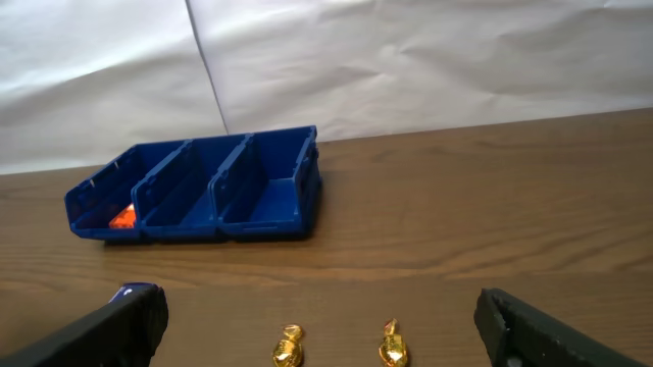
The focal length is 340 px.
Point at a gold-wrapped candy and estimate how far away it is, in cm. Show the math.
Location: (393, 351)
Endpoints: (379, 350), (403, 340)
Size in pixels = sqrt((403 - 379)**2 + (350 - 340)**2) = 26 px
Physical size ~ 2.0 cm
Distance = focal length * physical size / size in pixels = 340 * 2.0 / 26 = 26.2 cm
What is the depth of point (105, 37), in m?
0.562
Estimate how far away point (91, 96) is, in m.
0.623
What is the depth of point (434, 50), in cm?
51.5
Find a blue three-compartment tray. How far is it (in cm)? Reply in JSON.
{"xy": [222, 188], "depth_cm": 38.3}
